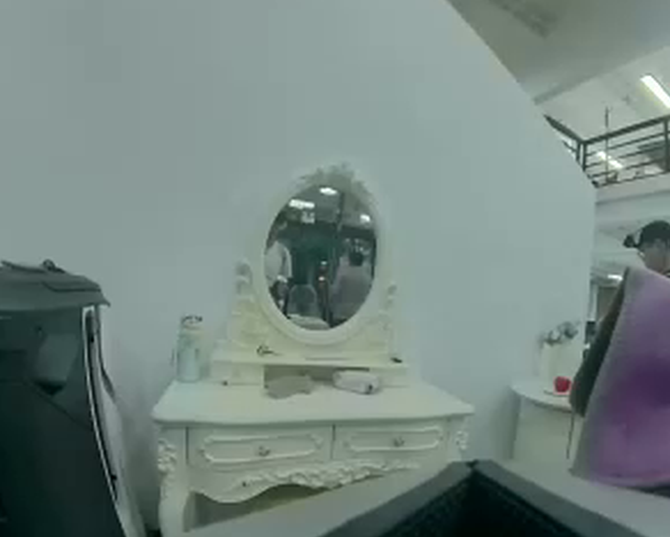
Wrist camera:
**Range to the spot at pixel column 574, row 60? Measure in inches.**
About 137.2 inches from the camera.

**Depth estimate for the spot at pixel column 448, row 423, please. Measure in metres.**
1.053 metres or so.

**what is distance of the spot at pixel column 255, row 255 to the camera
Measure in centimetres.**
Maybe 133.0 centimetres.

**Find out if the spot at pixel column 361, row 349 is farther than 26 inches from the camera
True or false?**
True.

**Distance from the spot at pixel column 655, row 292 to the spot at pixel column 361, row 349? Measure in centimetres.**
Somewhere around 131.9 centimetres.

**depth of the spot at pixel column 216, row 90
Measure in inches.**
The spot at pixel column 216, row 90 sits about 51.1 inches away.

